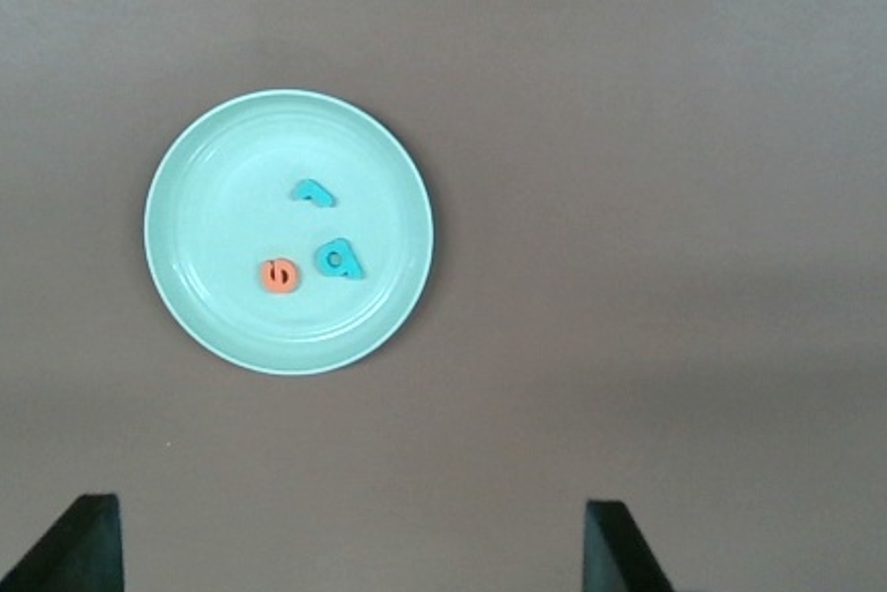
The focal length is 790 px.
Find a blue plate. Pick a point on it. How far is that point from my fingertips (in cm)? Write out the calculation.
Where the fingertips would meet: pixel (360, 517), depth ≈ 16.4 cm
Blue plate: pixel (232, 208), depth ≈ 56.1 cm
Ahead = object depth - fingertip depth = 56.1 - 16.4 = 39.7 cm
Right of the fingertips ≈ -11.7 cm
Down from the fingertips ≈ -7.6 cm
Total distance = √(ahead² + right² + down²) = √(39.7² + (-11.7)² + (-7.6)²) = 42.1 cm
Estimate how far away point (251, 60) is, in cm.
54.9
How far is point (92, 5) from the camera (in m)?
0.544
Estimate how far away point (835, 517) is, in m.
0.598
